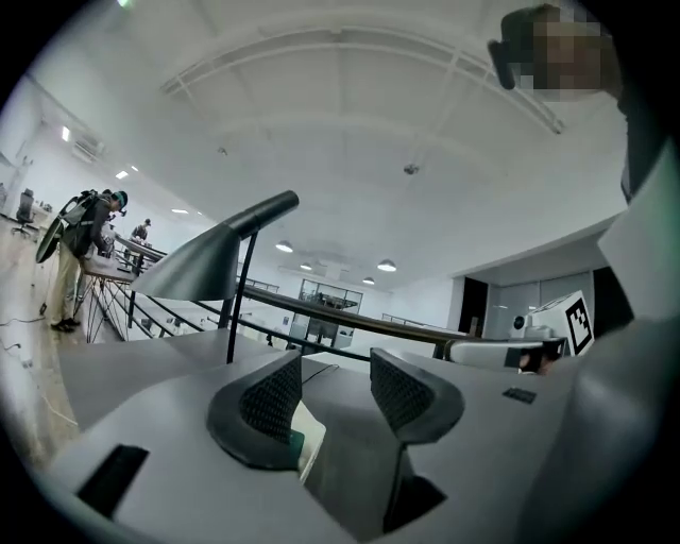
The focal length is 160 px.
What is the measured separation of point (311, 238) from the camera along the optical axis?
6.316 meters

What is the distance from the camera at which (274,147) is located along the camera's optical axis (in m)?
2.606

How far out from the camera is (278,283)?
6979mm

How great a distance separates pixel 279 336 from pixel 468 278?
14.390 ft

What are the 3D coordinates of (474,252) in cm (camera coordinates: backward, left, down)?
(-243.8, -259.0, -37.1)

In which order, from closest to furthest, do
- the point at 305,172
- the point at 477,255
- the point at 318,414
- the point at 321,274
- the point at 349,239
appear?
the point at 318,414, the point at 477,255, the point at 305,172, the point at 349,239, the point at 321,274

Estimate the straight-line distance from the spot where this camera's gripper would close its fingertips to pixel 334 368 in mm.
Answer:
753

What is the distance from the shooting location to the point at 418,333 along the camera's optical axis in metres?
0.861

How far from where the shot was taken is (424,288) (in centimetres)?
449.1

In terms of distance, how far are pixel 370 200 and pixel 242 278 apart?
153.62 inches

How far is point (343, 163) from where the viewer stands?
2.766 metres

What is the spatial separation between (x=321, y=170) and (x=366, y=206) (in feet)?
4.679

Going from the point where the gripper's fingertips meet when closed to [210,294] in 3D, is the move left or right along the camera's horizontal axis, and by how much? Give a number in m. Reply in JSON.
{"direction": "left", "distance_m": 0.172}

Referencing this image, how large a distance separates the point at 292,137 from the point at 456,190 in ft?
10.791

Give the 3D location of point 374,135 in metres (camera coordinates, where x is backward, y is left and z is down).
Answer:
(-2.067, -0.618, -2.195)

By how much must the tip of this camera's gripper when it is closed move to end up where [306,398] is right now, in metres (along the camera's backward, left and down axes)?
(-0.318, 0.102, 0.352)

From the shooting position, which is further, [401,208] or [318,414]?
[401,208]

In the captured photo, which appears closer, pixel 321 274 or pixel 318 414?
pixel 318 414

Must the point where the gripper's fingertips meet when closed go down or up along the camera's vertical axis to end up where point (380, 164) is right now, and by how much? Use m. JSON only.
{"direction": "up", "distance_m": 2.062}

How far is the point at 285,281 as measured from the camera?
7.032 meters

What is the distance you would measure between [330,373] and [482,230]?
11.022 feet

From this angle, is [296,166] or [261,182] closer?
[296,166]

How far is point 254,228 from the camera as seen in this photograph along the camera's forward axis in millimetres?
253

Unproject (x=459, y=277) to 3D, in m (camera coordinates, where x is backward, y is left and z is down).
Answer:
(-3.328, -3.003, 0.139)

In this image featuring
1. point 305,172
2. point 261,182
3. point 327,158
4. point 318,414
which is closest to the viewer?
point 318,414

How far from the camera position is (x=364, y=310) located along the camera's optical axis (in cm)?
673.7

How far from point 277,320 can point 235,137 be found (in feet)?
23.703
